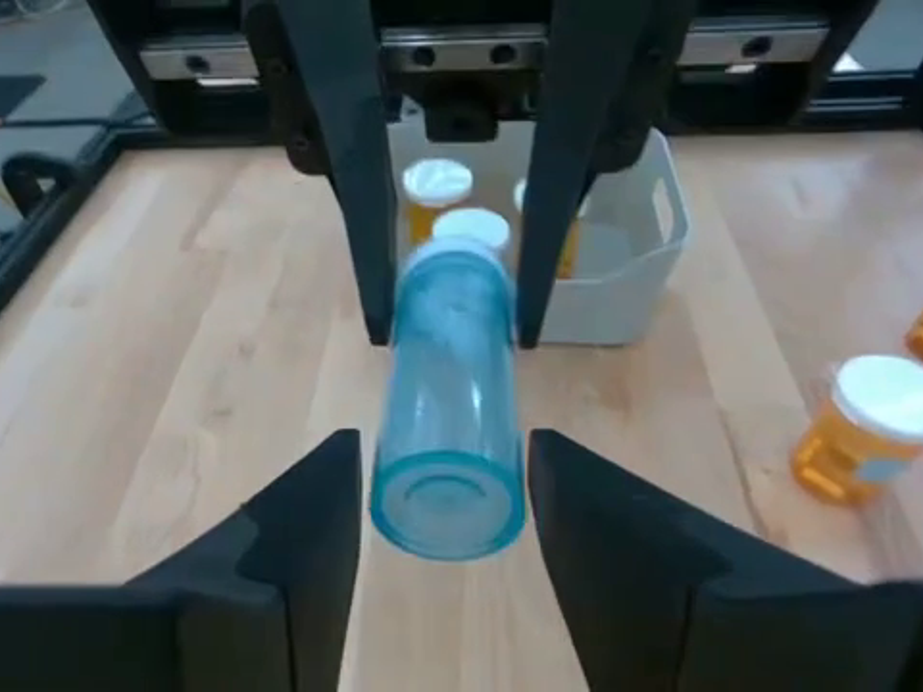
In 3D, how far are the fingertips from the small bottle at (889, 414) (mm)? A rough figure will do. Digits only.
251
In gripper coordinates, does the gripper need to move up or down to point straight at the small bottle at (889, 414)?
down
